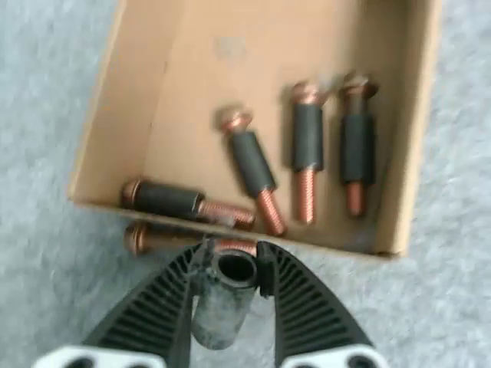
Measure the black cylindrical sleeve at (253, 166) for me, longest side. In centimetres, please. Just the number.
3.4

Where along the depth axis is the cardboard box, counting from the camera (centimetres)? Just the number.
22.2

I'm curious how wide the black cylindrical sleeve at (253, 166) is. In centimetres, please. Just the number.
1.5

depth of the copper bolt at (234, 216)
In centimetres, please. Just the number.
18.6

